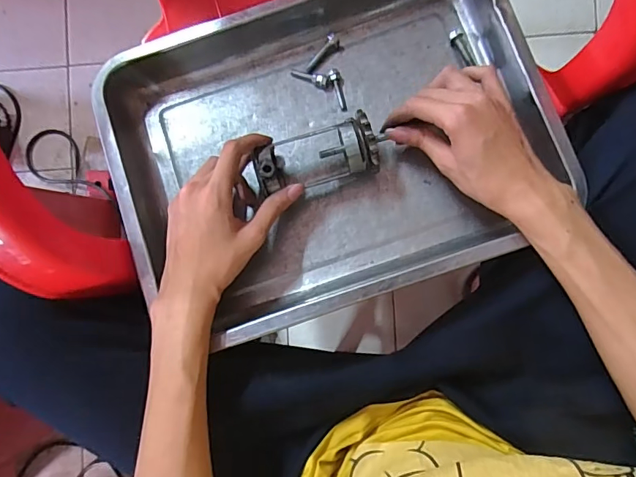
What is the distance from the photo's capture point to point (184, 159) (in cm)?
45.8

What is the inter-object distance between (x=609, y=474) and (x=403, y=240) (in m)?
0.240

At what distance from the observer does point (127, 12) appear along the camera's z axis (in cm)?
89.6

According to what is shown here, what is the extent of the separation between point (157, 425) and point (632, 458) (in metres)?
0.377

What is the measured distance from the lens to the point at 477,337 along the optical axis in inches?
16.82

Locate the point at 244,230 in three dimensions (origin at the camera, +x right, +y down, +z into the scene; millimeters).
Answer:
(-61, -7, 379)

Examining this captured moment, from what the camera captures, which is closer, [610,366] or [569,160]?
[610,366]

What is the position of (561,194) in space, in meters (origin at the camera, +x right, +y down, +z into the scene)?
(0.190, -0.034, 0.344)

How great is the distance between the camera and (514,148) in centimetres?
35.1

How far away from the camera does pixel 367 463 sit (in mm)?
413

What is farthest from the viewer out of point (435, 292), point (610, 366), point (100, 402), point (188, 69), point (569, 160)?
point (435, 292)

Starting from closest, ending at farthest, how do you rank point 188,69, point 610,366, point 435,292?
point 610,366 → point 188,69 → point 435,292

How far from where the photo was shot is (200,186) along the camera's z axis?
36.8cm

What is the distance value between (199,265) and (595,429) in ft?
1.168

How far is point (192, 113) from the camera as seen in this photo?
465 mm

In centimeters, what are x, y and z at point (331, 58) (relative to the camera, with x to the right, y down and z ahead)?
(1.4, -18.4, 45.8)

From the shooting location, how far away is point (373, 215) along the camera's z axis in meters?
0.432

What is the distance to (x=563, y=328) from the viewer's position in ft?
1.265

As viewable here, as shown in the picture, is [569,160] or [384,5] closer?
[569,160]

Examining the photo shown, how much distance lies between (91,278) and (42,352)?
8.7 cm

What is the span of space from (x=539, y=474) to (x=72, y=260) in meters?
0.403

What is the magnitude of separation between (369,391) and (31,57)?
926 millimetres

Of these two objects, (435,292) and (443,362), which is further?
(435,292)
